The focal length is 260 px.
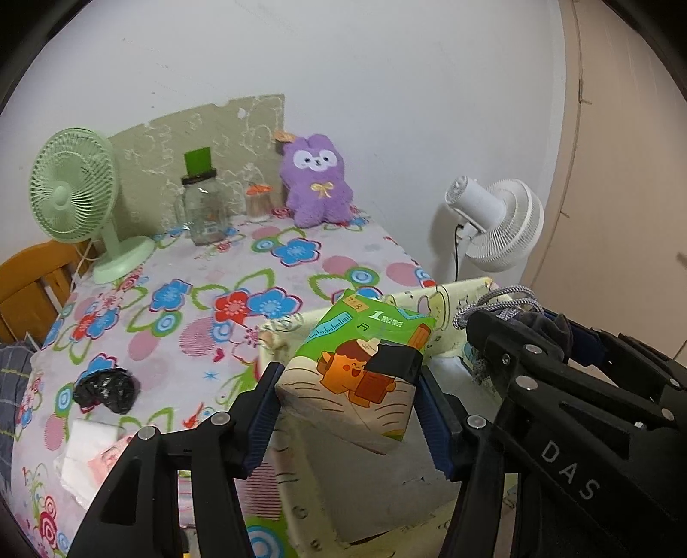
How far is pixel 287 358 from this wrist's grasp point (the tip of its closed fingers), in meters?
0.05

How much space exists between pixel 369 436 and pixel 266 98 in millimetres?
620

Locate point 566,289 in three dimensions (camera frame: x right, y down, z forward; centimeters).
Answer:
(91.1, -4.2, 81.4)

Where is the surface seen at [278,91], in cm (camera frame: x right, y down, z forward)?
(-14.7, -45.1, 42.7)

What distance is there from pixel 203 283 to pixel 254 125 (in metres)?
0.37

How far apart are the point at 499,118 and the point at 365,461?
37.57 inches

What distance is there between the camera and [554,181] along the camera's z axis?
754 mm

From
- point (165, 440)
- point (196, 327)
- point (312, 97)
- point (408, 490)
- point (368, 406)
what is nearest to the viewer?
point (165, 440)

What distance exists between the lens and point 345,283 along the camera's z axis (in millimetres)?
360

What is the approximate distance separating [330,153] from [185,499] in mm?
592

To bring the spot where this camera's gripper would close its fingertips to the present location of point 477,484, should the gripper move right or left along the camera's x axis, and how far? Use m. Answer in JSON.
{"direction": "right", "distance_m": 0.032}

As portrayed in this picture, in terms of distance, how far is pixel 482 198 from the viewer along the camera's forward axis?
1.849 feet

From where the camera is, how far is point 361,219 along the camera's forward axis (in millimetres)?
541

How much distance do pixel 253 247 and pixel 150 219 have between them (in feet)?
1.08

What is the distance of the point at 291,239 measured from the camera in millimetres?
462

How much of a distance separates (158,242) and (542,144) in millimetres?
1312

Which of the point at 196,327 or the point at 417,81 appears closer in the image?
the point at 196,327

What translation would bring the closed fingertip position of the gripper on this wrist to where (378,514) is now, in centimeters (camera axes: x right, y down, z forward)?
(2.3, 11.7, 1.0)

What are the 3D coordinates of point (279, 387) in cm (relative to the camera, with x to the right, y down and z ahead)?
(-2.5, 3.3, 9.3)

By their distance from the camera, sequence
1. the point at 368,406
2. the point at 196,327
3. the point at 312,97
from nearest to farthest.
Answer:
the point at 368,406 → the point at 196,327 → the point at 312,97

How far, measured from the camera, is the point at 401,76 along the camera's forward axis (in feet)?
1.53

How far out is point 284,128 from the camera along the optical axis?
0.49m

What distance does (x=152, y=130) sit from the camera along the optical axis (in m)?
0.37

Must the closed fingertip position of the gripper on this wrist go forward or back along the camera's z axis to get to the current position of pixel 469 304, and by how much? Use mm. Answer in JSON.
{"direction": "forward", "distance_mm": 80}

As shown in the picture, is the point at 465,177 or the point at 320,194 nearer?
the point at 320,194

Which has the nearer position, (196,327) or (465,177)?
(196,327)

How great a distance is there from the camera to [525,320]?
11.3 cm
